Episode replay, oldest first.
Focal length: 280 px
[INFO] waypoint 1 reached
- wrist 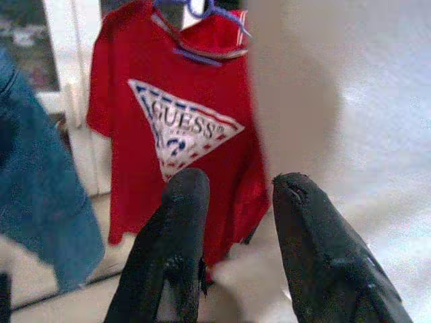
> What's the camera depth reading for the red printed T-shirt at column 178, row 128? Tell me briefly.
57.0cm.
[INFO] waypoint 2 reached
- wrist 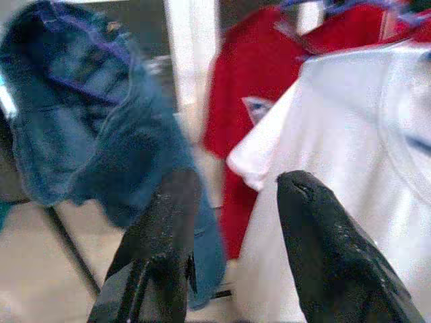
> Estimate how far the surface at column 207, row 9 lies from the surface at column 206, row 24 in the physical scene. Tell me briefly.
roughly 3.6cm
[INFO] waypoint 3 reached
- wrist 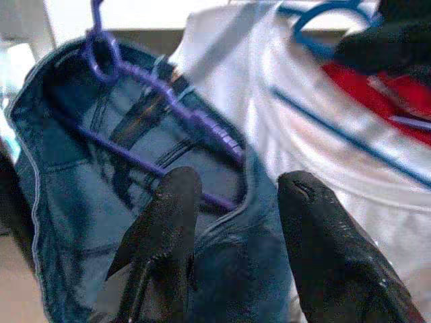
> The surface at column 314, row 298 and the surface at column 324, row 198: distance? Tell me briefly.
2.6cm or so.
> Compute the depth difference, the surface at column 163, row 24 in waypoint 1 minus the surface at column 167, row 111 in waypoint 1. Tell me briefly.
Something like -9.1cm.
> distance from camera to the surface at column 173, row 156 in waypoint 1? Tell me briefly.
61.7cm, roughly.
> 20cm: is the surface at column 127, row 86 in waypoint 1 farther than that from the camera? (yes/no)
yes
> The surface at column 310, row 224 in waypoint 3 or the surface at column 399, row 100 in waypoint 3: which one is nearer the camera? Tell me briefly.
The surface at column 310, row 224 in waypoint 3, it seems.
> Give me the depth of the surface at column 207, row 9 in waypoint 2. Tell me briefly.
I'd estimate 75.4cm.
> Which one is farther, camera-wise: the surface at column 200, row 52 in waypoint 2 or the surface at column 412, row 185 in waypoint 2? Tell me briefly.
The surface at column 200, row 52 in waypoint 2, by depth.
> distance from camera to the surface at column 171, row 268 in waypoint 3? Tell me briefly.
I'd estimate 6.1cm.
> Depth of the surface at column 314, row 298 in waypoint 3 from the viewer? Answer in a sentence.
The surface at column 314, row 298 in waypoint 3 sits about 7.0cm away.
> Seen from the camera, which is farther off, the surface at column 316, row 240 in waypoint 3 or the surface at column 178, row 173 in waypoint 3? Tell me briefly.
the surface at column 178, row 173 in waypoint 3
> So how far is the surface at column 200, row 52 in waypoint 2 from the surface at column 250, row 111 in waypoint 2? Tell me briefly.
roughly 41.2cm
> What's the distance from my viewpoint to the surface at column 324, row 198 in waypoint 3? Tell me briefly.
Around 7.4cm.
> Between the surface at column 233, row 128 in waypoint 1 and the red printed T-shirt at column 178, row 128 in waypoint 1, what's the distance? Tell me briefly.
~11.8cm
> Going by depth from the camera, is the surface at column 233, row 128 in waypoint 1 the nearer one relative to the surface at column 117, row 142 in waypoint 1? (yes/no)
yes
